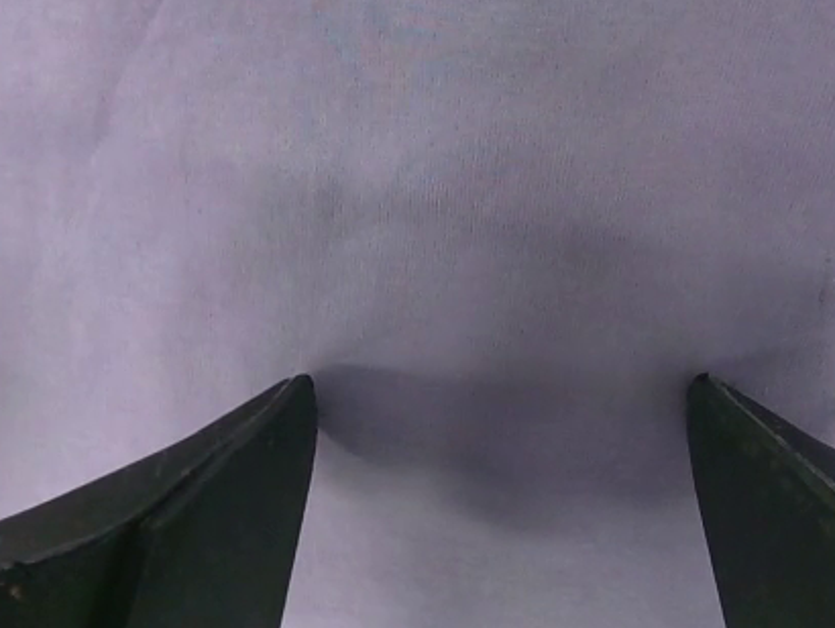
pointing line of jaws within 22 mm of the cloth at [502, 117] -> No.
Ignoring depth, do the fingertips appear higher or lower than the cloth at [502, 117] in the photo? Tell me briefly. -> The fingertips are lower in the photo.
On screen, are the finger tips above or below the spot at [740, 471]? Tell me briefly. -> In the 2D image, the finger tips are above the spot at [740, 471].
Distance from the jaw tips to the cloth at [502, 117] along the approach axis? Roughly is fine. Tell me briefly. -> The along-axis distance from the fingertips to the cloth at [502, 117] works out to 2 cm.
